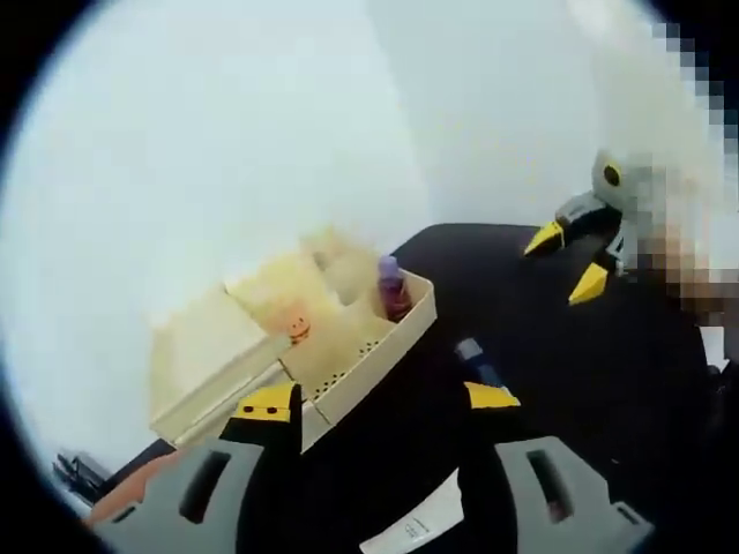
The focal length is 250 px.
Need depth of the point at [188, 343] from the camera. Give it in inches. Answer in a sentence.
The camera is separated from the point at [188, 343] by 7.9 in.
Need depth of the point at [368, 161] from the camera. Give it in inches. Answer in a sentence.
The camera is separated from the point at [368, 161] by 20.3 in.
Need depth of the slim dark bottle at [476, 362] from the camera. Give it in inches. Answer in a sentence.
The camera is separated from the slim dark bottle at [476, 362] by 9.2 in.
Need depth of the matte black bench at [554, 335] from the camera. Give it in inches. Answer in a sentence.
The camera is separated from the matte black bench at [554, 335] by 9.6 in.
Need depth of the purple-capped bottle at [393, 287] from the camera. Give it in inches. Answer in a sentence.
The camera is separated from the purple-capped bottle at [393, 287] by 12.4 in.
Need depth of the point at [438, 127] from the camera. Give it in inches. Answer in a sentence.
The camera is separated from the point at [438, 127] by 21.3 in.
